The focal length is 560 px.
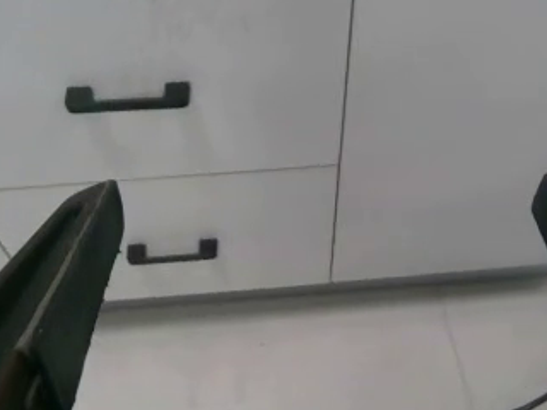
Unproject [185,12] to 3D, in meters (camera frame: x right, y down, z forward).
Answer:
(-0.067, -0.147, 0.436)

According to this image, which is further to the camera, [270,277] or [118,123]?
[270,277]

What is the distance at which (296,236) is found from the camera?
65.6cm

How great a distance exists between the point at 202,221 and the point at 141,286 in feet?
0.482

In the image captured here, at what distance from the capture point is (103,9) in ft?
1.407

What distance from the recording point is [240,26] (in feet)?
1.468

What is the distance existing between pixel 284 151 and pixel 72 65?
204mm

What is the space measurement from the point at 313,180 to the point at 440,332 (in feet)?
1.208

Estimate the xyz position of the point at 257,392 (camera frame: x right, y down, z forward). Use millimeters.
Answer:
(-22, 257, 766)

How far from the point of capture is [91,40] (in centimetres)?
44.7

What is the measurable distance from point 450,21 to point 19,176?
1.375 feet

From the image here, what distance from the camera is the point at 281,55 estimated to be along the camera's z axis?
469 millimetres

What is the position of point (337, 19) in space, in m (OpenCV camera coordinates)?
(0.051, -0.147, 0.448)

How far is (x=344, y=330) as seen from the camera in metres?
0.816

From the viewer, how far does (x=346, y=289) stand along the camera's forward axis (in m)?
0.852

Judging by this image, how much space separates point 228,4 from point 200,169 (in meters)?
0.181

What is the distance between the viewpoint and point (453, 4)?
444mm

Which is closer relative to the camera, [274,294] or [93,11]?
[93,11]

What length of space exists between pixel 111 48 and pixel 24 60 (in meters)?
0.071

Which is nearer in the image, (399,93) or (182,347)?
(399,93)

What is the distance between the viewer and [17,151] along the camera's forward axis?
0.528 m
